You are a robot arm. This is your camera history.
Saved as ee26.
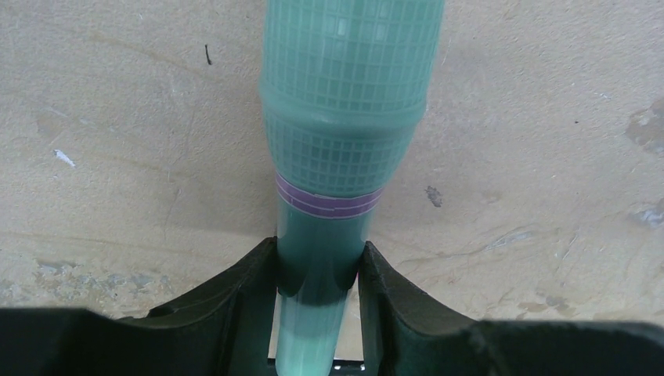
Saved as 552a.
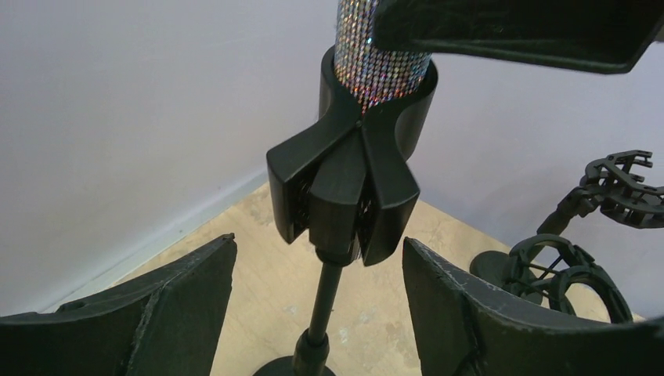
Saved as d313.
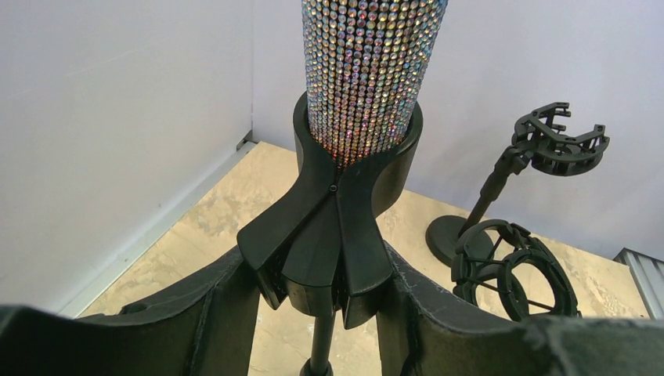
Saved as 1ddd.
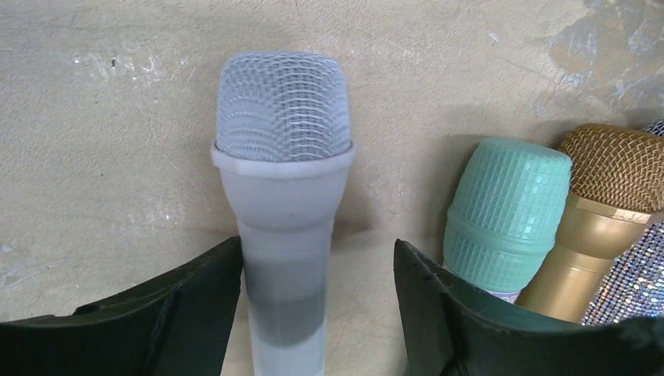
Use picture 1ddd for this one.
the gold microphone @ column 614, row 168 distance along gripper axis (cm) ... 1.5
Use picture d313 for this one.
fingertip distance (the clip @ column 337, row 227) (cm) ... 4.6
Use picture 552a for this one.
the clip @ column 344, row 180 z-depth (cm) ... 10.6
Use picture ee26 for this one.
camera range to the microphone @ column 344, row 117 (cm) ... 7.4
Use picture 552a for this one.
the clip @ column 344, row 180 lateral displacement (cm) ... right 1.0
